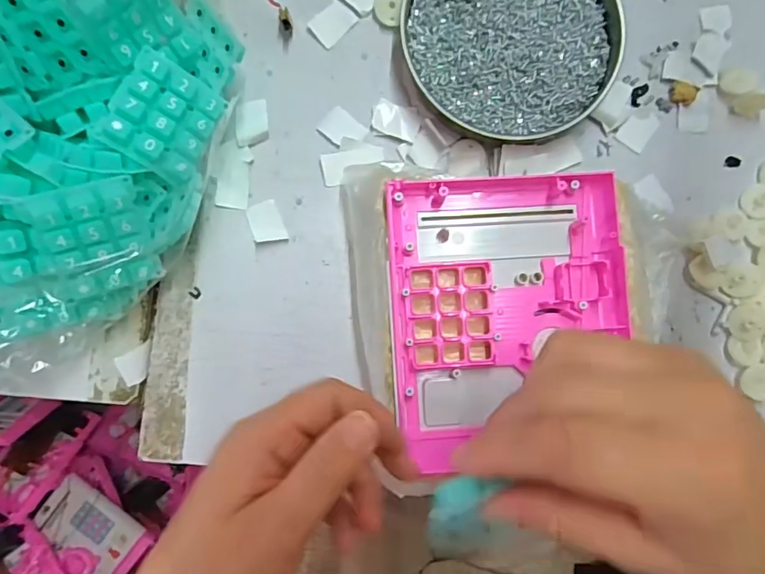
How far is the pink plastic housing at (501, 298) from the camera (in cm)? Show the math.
Edge pixels: (444, 179), (444, 475)
Physical span ≈ 17.2 cm
Span in pixels = 475 - 179 = 296 px
Focal length ≈ 490 px
Depth = focal length · physical span / span in pixels = 490 · 17.2 / 296 = 28.5 cm
